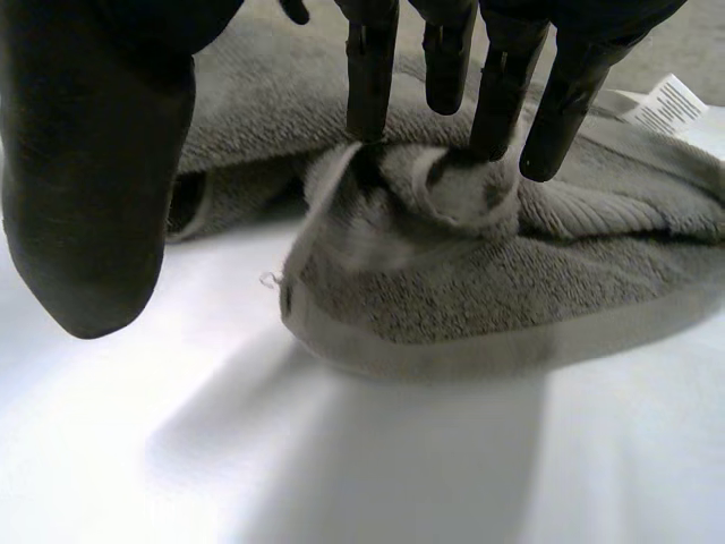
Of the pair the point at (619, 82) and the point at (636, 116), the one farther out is the point at (619, 82).
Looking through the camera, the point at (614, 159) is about 25 centimeters away.
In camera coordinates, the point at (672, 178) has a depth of 24 centimeters.
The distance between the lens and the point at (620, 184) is 24 centimeters.
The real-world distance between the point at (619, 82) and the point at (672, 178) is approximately 45 centimeters.
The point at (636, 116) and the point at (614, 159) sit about 11 centimeters from each other.
